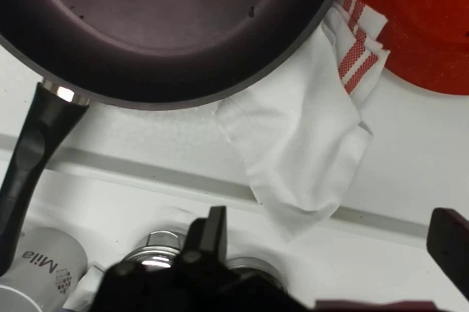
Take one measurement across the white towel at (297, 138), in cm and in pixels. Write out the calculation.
Real size ≈ 16.7 cm
Endpoints: (249, 181), (385, 60)
Size in the image = √((385 − 249)² + (181 − 60)²) = 182 px
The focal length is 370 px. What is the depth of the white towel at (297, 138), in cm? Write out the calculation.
Distance = focal length × real size ÷ size in the image = 370 × 16.7 ÷ 182 = 34.0 cm
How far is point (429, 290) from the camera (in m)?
0.450
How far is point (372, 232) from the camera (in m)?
0.401
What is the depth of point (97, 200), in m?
0.406
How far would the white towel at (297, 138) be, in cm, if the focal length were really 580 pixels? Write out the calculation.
Distance = focal length × real size ÷ size in the image = 580 × 16.7 ÷ 182 = 53.2 cm
